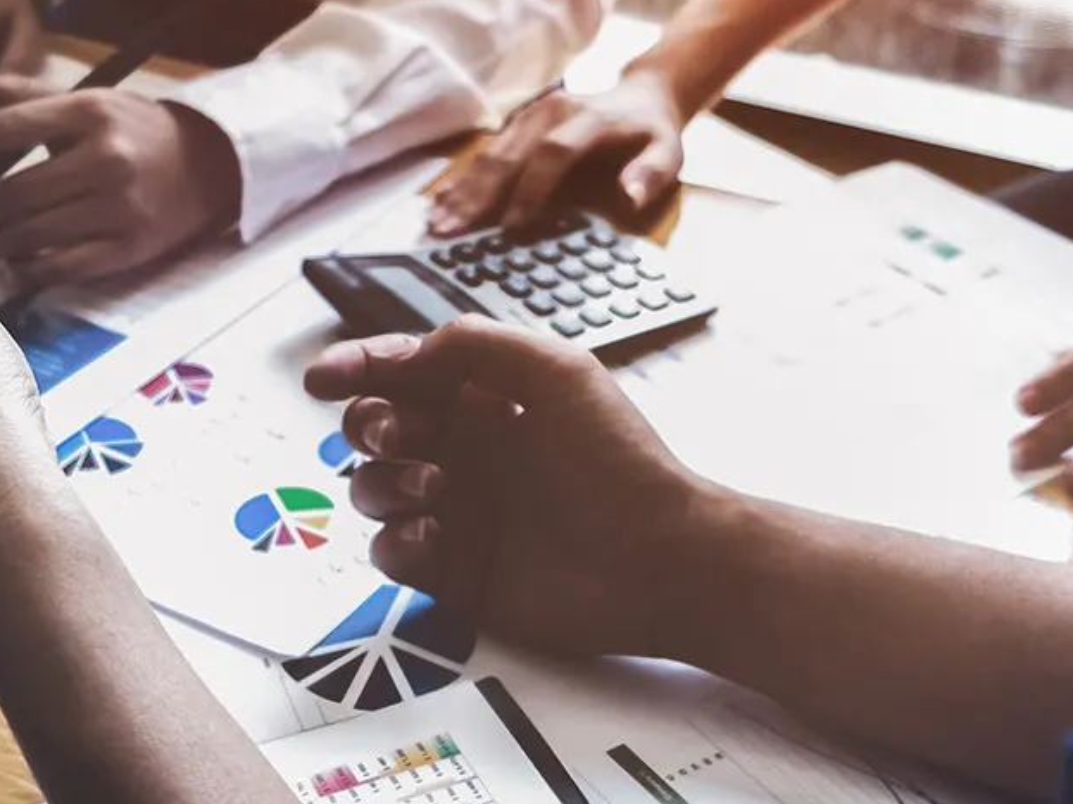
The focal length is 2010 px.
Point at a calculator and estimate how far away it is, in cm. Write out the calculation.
Pixel: (518, 283)
Edges: (302, 273), (711, 302)
Apparent span = √((711 - 302)² + (302 - 273)²) = 410 px
True span ≈ 15.8 cm
Distance = focal length · true span / apparent span = 2010 · 15.8 / 410 = 77.5 cm
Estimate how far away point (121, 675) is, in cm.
49.0
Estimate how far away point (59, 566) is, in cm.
50.7
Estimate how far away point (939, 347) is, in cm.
74.9
